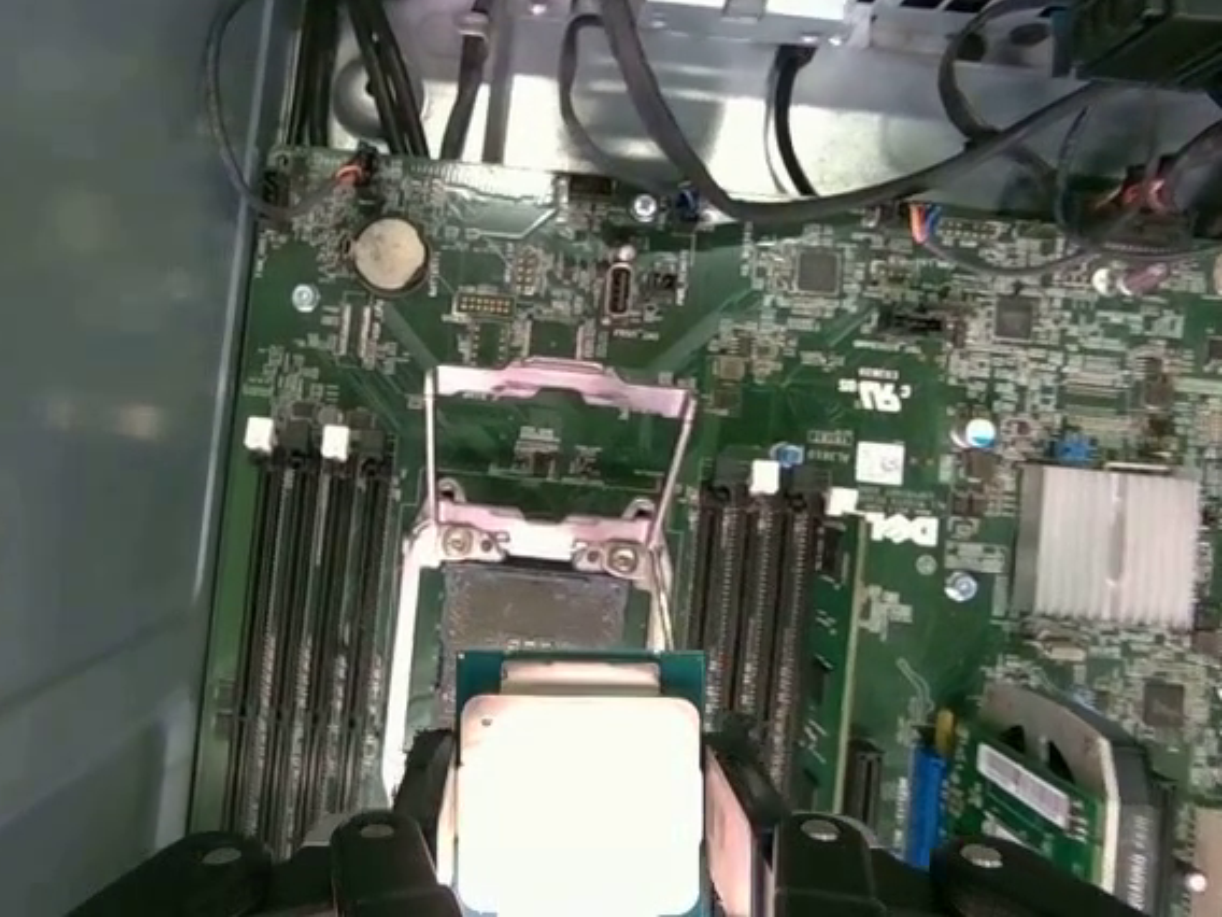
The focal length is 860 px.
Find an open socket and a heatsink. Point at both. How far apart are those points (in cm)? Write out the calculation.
Open socket: at (530, 605), depth ≈ 23.9 cm
Heatsink: at (1115, 541), depth ≈ 23.3 cm
Gap in the image plane ≈ 16.3 cm
Depth gap = 23.9 - 23.3 = 0.6 cm
Straight-line distance = √(gap in the image plane² + depth gap²) = √(16.3² + 0.6²) = 16.3 cm
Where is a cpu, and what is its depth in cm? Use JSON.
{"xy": [577, 791], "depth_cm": 14.9}
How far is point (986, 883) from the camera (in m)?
0.099
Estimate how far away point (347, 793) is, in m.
0.239
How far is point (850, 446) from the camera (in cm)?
24.5
